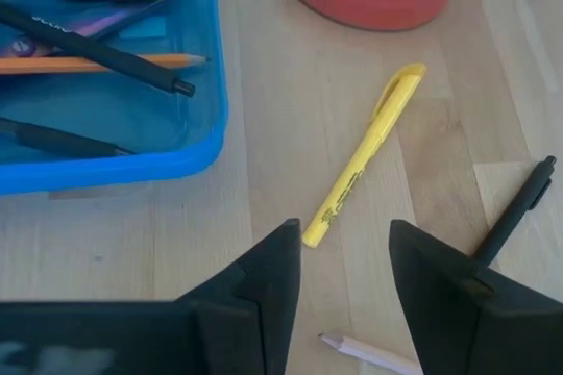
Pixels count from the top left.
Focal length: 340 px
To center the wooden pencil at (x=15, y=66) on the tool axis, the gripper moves 15 cm left and 5 cm up.
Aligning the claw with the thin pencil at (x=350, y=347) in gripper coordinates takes 1 cm right and 7 cm down.
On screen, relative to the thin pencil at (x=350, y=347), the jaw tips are higher.
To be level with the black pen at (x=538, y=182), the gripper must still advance 10 cm.
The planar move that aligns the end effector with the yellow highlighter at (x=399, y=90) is 4 cm right and 4 cm up.
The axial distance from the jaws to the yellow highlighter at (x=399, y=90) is 12 cm.
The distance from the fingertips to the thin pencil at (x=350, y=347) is 8 cm.
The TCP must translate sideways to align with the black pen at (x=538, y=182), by 13 cm right.
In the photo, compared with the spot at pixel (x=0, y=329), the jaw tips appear higher.
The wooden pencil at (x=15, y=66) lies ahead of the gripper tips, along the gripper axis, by 7 cm.
